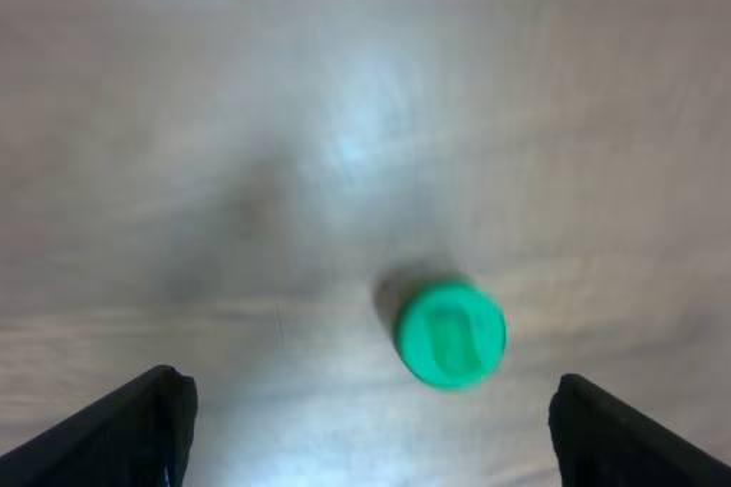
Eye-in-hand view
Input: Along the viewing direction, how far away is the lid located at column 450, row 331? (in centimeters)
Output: Its depth is about 27.6cm.
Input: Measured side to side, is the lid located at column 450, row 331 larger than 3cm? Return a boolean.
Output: true
